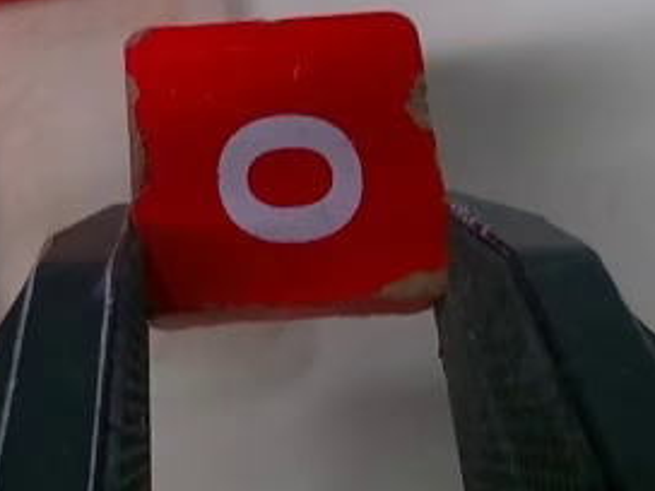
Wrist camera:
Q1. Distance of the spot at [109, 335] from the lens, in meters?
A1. About 0.070 meters.

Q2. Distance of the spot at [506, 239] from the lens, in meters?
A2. About 0.082 meters.

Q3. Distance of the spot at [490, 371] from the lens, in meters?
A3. About 0.082 meters.

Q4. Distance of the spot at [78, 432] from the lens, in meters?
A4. About 0.063 meters.

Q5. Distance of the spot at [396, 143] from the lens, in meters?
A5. About 0.095 meters.

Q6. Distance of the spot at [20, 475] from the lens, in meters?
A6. About 0.061 meters.

